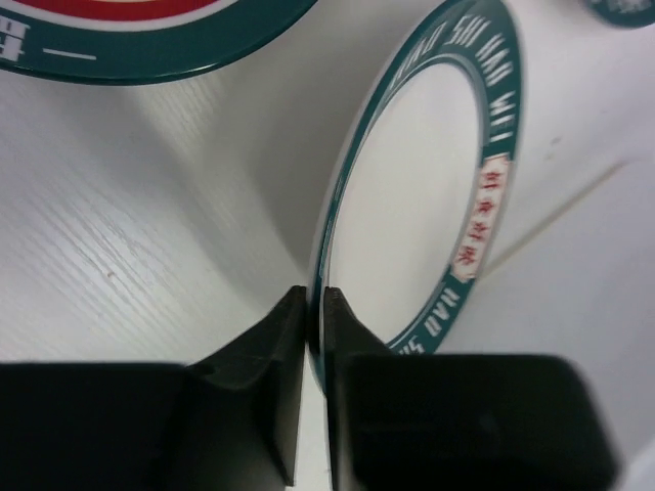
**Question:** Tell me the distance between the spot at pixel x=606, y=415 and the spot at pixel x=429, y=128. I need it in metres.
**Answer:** 0.444 m.

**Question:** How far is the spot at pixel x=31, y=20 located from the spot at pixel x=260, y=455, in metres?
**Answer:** 0.132 m.

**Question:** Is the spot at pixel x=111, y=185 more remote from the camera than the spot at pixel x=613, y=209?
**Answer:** No.

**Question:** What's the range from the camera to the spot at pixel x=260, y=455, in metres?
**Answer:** 0.066 m.

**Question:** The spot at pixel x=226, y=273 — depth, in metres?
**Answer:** 0.196 m.

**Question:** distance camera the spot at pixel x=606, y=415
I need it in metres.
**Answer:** 0.451 m.

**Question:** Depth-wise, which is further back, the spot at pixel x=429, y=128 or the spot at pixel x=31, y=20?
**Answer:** The spot at pixel x=429, y=128.

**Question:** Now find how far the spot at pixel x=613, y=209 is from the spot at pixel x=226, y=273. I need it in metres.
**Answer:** 0.322 m.

